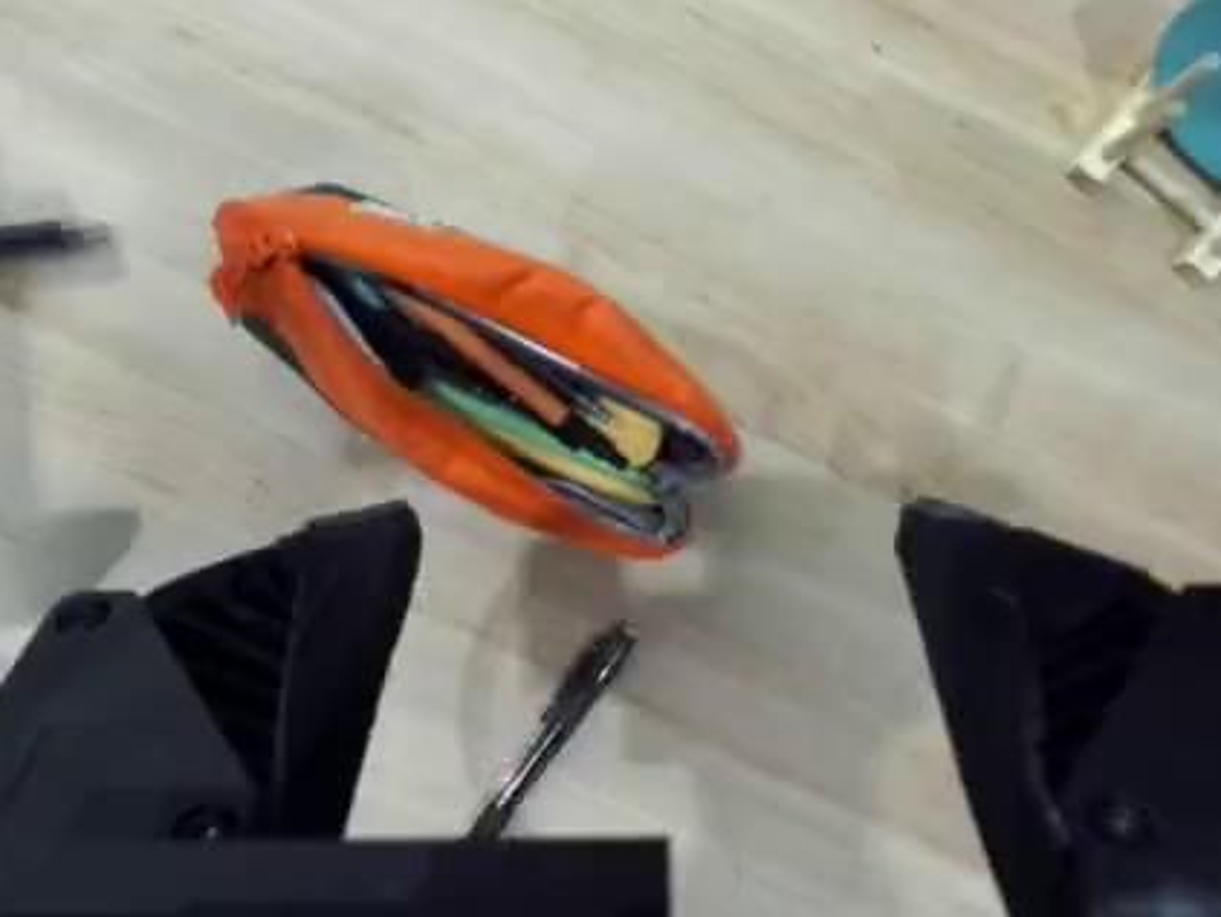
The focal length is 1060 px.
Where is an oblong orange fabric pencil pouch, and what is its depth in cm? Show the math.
Location: (461, 348)
Edges: (219, 214), (691, 484)
Size in the image = √((691 − 219)² + (484 − 214)²) = 544 px
True size ≈ 21.4 cm
Depth = focal length × true size / size in the image = 1060 × 21.4 / 544 = 41.7 cm
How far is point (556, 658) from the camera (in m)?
0.477
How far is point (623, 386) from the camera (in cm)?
40.2
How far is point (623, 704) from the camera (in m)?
0.477
